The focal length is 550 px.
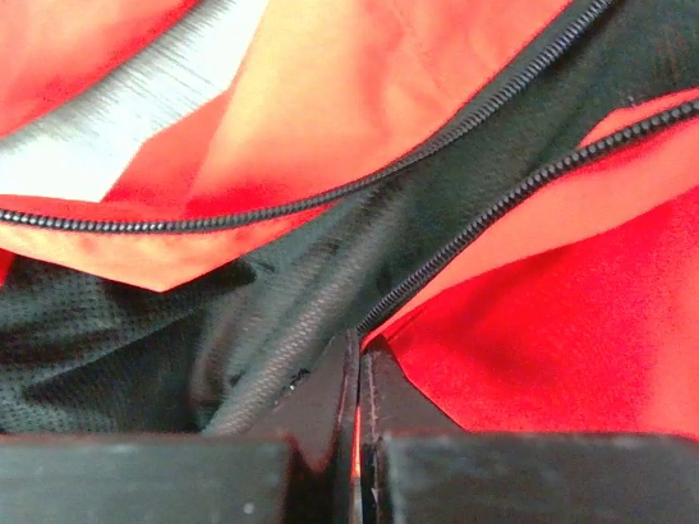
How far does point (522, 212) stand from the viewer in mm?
159

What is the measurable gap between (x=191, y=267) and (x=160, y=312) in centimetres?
2.7

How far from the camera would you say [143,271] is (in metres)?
0.180

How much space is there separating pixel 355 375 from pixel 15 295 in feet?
0.417

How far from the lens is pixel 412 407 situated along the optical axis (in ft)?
0.297

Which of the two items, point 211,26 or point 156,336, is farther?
point 211,26

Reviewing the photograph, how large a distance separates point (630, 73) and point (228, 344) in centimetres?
17.2

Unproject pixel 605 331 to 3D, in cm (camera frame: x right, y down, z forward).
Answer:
(8.7, 2.4, 18.5)

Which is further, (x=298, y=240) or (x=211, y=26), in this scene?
(x=211, y=26)

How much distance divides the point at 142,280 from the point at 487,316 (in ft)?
0.383

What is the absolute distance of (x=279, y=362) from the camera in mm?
194

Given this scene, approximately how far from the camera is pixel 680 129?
0.477 ft

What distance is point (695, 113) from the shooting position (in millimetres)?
143

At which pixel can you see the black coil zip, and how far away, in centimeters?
(601, 143), 15.3 centimeters

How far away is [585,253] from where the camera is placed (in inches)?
7.25

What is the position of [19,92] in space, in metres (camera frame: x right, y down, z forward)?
(-0.177, -0.091, 0.304)

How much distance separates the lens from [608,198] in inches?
5.94

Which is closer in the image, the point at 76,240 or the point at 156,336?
the point at 76,240
